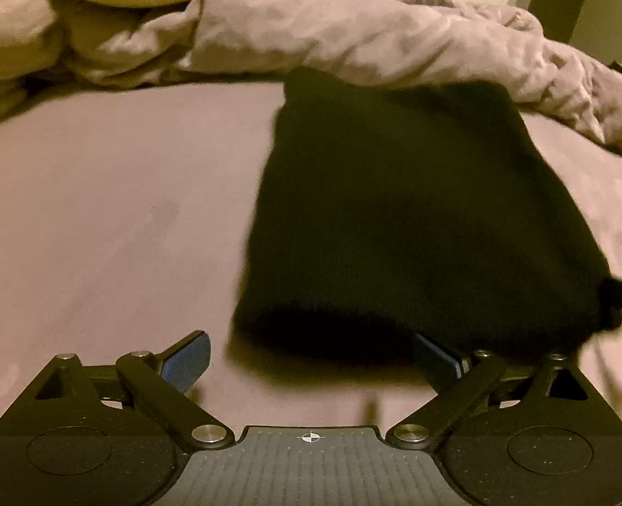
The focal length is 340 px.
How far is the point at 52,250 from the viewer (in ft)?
0.72

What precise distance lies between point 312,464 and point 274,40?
0.47 m

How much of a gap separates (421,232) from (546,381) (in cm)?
11.9

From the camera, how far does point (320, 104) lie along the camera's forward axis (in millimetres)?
256

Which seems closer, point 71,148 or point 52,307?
point 52,307

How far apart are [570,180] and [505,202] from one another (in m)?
0.30

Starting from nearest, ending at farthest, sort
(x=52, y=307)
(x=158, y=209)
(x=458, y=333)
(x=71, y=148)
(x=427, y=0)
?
1. (x=458, y=333)
2. (x=52, y=307)
3. (x=158, y=209)
4. (x=71, y=148)
5. (x=427, y=0)

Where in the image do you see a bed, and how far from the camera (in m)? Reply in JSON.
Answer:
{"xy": [80, 233], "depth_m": 0.235}

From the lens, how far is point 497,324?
0.16 meters

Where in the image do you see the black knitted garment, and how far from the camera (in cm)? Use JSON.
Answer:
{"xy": [400, 224], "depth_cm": 18.2}

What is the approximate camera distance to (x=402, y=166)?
21.2cm

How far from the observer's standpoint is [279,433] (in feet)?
0.21

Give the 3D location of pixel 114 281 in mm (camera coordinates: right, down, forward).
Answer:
(-138, 20, 213)

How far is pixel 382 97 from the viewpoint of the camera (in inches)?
12.42

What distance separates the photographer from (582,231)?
0.623 feet

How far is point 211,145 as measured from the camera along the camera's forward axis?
0.32m

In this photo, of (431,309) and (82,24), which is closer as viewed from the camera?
(431,309)

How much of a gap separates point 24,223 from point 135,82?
0.28 metres

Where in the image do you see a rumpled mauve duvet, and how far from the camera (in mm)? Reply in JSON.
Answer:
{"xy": [354, 36], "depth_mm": 410}

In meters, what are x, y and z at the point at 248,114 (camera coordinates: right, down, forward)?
(-0.072, -0.160, 0.371)
